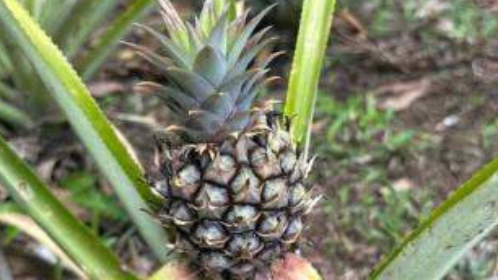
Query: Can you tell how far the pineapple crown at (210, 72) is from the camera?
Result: 68.6 centimetres
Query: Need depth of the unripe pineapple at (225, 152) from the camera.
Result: 69.5 centimetres
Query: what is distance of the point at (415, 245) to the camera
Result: 63.8 centimetres
